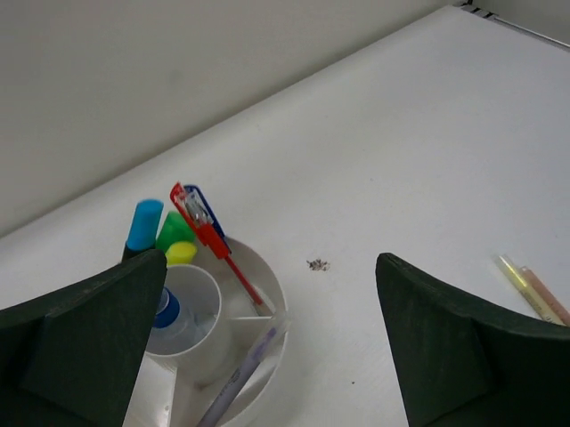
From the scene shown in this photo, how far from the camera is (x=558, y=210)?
402 millimetres

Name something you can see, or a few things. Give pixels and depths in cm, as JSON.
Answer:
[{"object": "blue pen", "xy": [197, 201], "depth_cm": 26.6}, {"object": "pale grey pen", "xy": [240, 378], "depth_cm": 23.9}, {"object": "red pen", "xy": [214, 242], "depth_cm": 26.4}, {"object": "white-blue tube", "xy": [165, 311], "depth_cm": 20.8}]

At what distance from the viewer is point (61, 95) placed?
0.347 meters

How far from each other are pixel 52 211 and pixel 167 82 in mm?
209

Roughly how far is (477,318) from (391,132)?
1.454 ft

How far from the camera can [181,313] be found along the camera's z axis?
0.223 metres

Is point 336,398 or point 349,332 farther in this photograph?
point 349,332

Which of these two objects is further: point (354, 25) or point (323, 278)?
point (354, 25)

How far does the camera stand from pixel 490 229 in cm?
38.9

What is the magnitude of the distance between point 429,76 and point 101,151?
19.73 inches

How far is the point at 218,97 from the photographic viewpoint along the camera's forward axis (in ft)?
1.574

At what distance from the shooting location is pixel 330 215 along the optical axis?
0.405 meters

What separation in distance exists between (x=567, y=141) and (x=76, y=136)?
0.621m

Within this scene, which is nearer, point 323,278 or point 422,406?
point 422,406

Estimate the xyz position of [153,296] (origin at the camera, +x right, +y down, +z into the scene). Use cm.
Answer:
(-5.1, 3.1, 13.8)

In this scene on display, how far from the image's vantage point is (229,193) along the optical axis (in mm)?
427

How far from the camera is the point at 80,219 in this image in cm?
40.8

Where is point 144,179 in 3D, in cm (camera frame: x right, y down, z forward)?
(-17.4, -5.1, 44.3)
